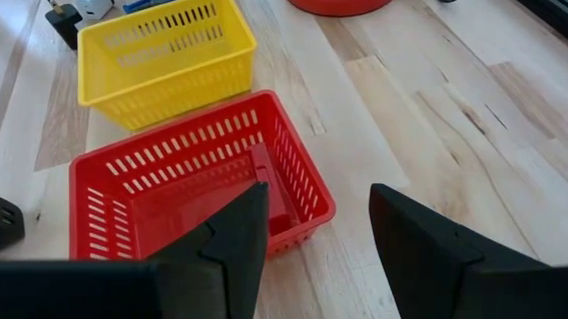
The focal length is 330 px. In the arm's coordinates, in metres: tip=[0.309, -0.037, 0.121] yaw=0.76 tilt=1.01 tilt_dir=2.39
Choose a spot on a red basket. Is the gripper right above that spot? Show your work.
Red basket: at (194, 184)
Where the gripper would land: (323, 291)
Error right in the image ≈ -0.101 m
Error up in the image ≈ 0.082 m
Image right, in the arm's axes = (cos(yaw), sin(yaw)) = (cos(0.76), sin(0.76)) = (0.725, 0.689)
Image up, in the arm's axes = (-sin(yaw), cos(yaw)) = (-0.689, 0.725)
Move = error right × image right + error up × image up = -0.101 × (0.725, 0.689) + 0.082 × (-0.689, 0.725) = (-0.130, -0.010) m
Goal = tip + move = (0.309, -0.037) + (-0.130, -0.010) = (0.179, -0.047) m
Distance to move = √((-0.130)² + (-0.010)²) = 0.130 m
Lined up (within 0.02 m)? 0.130 ≥ 0.02, so no
